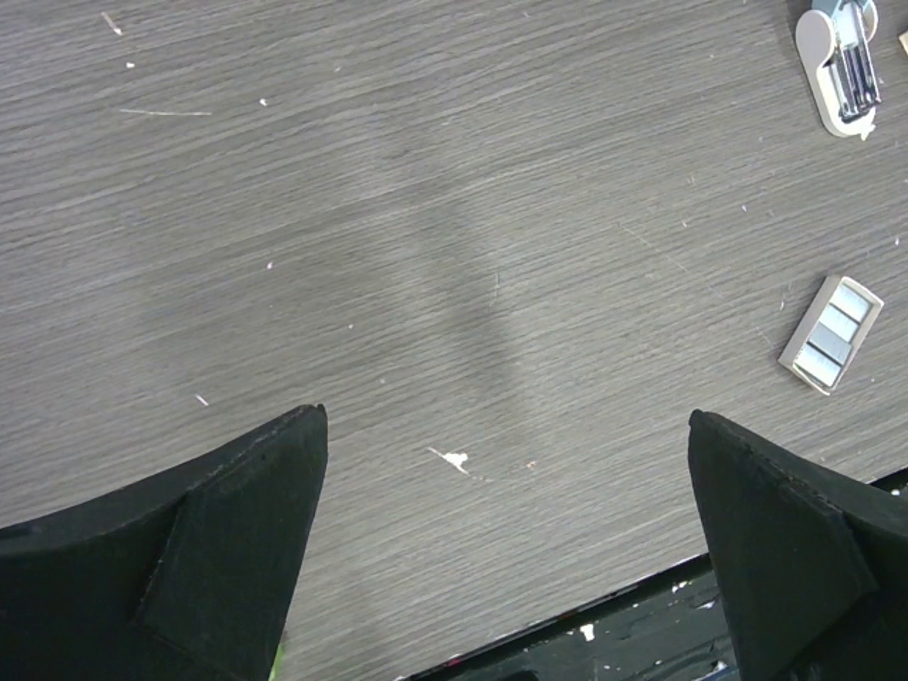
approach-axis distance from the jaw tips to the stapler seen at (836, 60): 222 millimeters
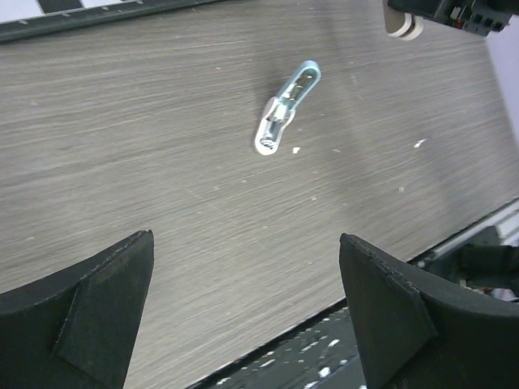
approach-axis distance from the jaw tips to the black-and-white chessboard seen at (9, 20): 212 millimeters
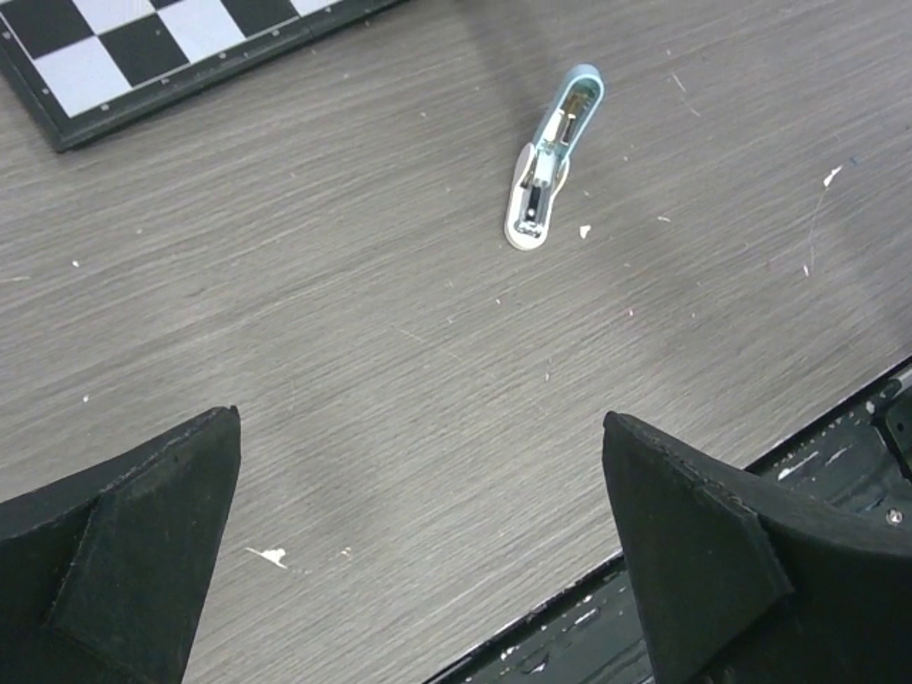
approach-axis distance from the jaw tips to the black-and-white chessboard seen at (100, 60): 246 millimeters
